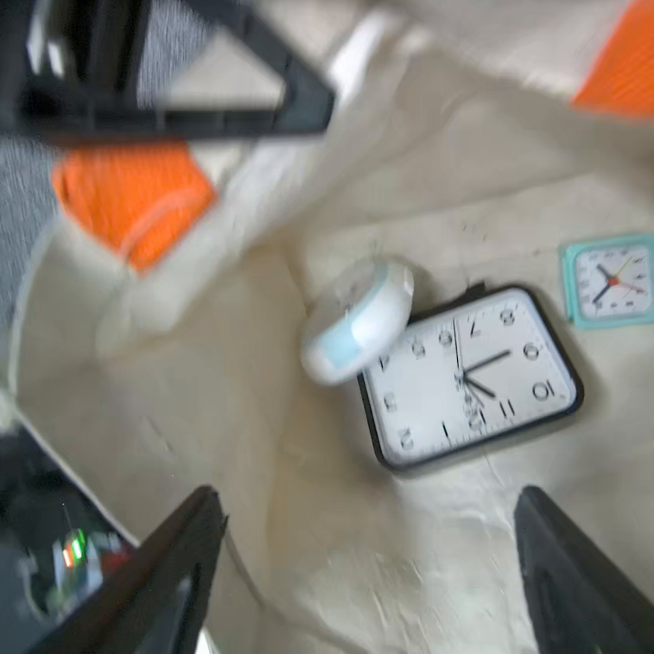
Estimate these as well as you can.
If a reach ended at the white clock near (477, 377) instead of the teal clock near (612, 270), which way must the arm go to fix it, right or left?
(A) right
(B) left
(A)
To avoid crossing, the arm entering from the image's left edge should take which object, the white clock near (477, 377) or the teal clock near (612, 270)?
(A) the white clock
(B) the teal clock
(A)
